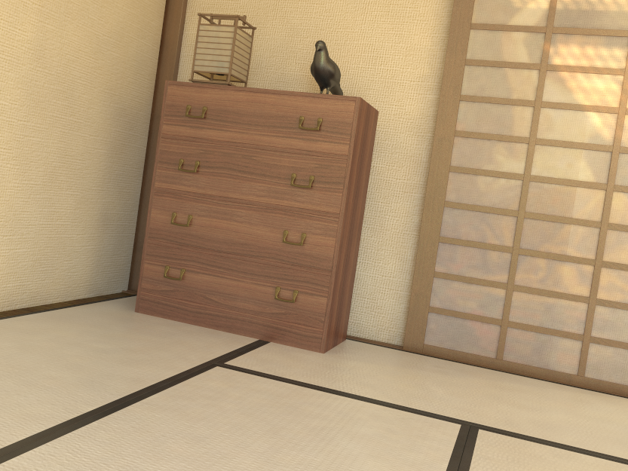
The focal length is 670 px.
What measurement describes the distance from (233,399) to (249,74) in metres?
2.17

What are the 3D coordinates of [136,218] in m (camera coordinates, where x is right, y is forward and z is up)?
(-1.07, 3.98, 0.10)

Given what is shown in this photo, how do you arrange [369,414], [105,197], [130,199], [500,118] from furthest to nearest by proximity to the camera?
[130,199], [105,197], [500,118], [369,414]

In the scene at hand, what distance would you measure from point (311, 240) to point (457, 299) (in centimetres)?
84

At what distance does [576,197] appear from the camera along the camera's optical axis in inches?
127

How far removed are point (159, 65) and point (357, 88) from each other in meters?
1.22

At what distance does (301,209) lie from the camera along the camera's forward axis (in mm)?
3126

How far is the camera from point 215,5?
3.89 meters

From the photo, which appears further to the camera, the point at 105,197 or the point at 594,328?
the point at 105,197

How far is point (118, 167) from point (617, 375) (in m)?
2.77

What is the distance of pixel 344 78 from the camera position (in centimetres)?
366

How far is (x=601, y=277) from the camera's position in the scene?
320 cm

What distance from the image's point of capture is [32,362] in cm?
232

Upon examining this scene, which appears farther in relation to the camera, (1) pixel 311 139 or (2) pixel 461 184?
(2) pixel 461 184

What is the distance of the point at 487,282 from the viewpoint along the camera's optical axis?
11.0 ft

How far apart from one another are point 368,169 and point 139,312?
1.37 metres

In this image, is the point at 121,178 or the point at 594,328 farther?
the point at 121,178

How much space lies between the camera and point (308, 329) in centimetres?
312

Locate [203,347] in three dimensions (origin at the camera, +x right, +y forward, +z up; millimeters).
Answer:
(-475, 2884, -484)

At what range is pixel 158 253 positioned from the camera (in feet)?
11.0

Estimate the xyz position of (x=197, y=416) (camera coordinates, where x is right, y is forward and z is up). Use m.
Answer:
(-0.35, 2.04, -0.55)

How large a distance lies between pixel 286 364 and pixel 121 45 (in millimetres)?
1976

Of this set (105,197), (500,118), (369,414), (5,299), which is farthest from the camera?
(105,197)
